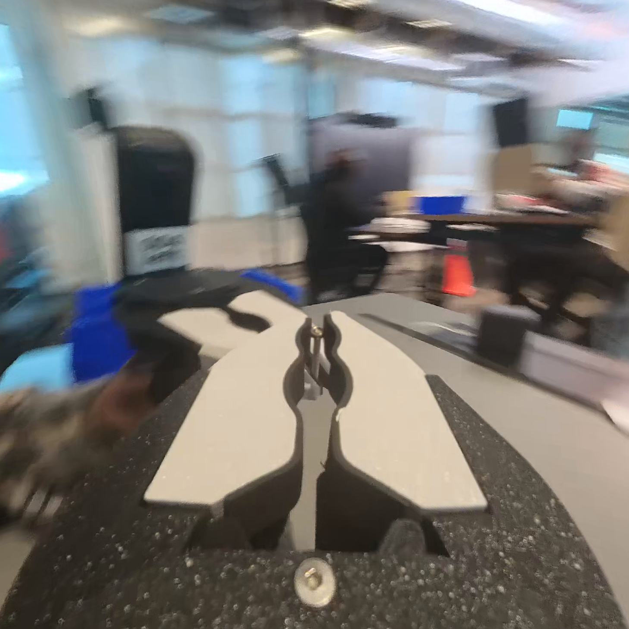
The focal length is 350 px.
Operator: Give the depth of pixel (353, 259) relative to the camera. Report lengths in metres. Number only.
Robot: 2.63
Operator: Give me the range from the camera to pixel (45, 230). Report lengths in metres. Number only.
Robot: 3.91
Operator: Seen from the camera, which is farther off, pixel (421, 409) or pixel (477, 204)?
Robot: pixel (477, 204)
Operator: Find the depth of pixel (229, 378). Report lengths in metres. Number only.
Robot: 0.09
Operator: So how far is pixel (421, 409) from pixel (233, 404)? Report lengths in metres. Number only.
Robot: 0.05
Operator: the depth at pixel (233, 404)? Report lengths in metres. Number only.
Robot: 0.08
